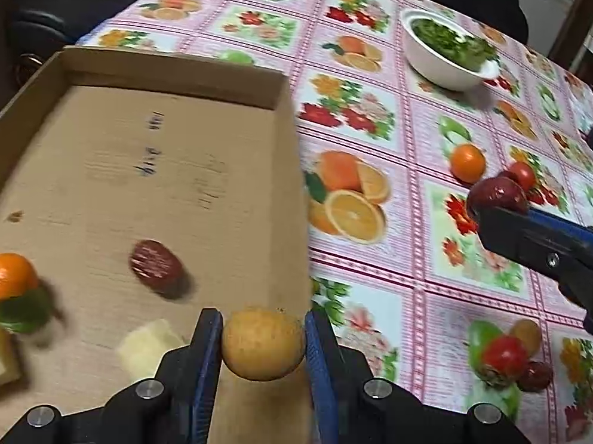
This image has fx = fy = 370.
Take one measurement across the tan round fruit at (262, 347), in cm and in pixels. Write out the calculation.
True span: about 2.4 cm
Opposite edges: (260, 381), (266, 308)
Span in pixels = sqrt((266 - 260)^2 + (381 - 308)^2) = 73 px
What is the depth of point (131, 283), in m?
0.189
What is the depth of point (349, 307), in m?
0.211
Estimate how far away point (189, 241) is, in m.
0.213
